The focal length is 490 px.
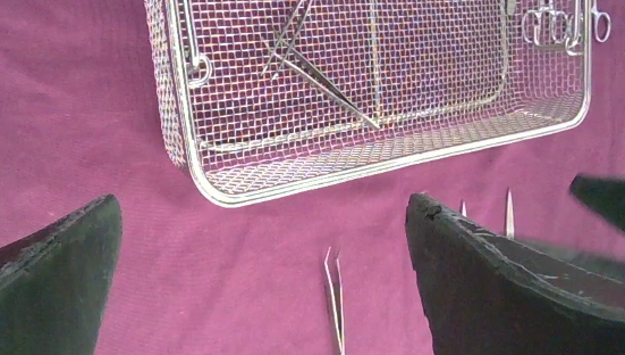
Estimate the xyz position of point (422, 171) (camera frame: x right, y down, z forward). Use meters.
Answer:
(0.091, -0.005, 0.420)

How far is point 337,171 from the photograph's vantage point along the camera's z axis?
292mm

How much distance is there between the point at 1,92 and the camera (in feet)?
0.792

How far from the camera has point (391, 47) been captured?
380mm

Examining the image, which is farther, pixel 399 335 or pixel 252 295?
pixel 399 335

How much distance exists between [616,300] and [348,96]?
301mm

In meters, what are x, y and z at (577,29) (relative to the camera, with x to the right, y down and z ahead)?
(0.213, -0.119, 0.404)

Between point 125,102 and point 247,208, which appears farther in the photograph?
point 247,208

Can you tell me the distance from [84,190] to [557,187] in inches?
18.17

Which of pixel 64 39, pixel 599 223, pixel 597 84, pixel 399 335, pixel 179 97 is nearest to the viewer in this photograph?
pixel 179 97

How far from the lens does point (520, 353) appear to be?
0.290 ft

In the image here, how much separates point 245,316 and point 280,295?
29 mm

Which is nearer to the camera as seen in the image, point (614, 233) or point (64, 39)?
point (64, 39)

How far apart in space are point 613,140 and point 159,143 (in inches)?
20.27

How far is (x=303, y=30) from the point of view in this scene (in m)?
0.335

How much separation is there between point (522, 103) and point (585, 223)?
0.192m

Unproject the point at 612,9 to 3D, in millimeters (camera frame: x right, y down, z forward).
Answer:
(319, -180, 539)

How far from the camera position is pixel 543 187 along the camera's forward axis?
0.515m

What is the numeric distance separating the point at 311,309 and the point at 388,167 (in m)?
0.136

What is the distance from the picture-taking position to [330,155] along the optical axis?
34.7cm

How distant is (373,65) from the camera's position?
373 millimetres

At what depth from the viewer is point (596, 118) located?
1.803 feet

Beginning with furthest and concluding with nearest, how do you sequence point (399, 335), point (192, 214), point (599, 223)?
point (599, 223) → point (399, 335) → point (192, 214)
